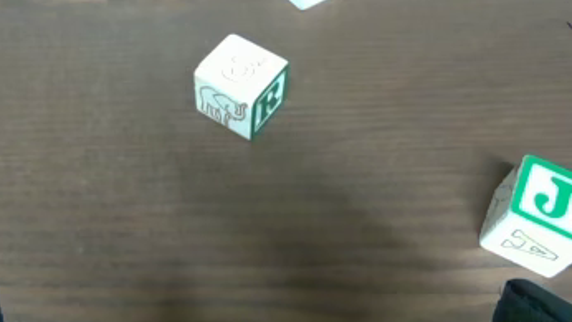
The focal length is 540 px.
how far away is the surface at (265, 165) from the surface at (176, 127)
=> 4 centimetres
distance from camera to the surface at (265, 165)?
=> 24 centimetres
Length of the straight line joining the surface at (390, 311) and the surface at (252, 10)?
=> 17 centimetres
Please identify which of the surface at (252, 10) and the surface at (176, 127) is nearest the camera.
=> the surface at (176, 127)
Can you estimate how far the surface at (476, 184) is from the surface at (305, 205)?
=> 8 centimetres
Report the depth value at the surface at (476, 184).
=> 24 centimetres
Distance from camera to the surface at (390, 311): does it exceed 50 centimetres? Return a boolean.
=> false
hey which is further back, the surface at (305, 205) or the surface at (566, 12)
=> the surface at (566, 12)
